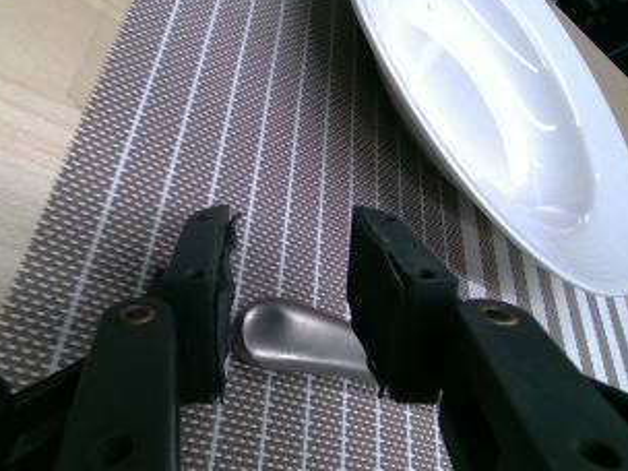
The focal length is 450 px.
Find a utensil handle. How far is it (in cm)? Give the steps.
Position in the image: (296, 337)
Endpoints: (301, 372), (310, 309)
Apparent size = sqrt((310 - 301)^2 + (372 - 309)^2) = 64 px
Physical size: about 1.7 cm
Depth = focal length * physical size / apparent size = 450 * 1.7 / 64 = 12.0 cm
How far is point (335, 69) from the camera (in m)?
0.181
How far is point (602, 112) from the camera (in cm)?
25.2
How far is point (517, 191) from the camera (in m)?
0.214
